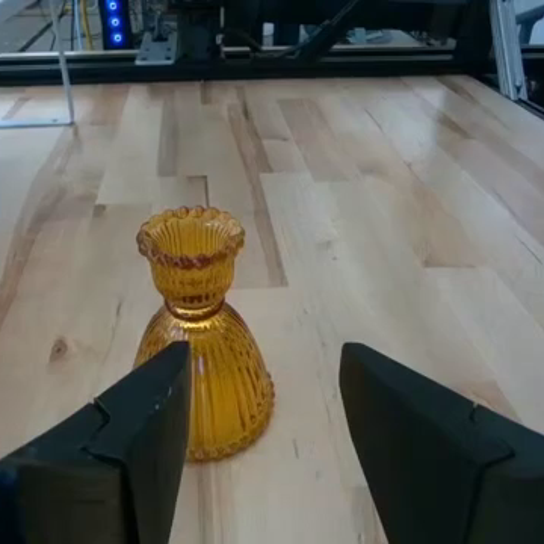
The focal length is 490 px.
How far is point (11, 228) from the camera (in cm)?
35.5
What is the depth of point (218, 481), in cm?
19.4
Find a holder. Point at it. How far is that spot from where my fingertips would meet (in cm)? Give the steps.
Where the fingertips would meet: pixel (268, 361), depth ≈ 11.0 cm
Holder: pixel (204, 355), depth ≈ 18.7 cm
Forward = object depth - fingertip depth = 18.7 - 11.0 = 7.7 cm
Right of the fingertips ≈ -1.7 cm
Down from the fingertips ≈ 1.1 cm
Total distance = √(forward² + right² + down²) = √(7.7² + (-1.7)² + 1.1²) = 8.0 cm
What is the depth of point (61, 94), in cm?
61.0
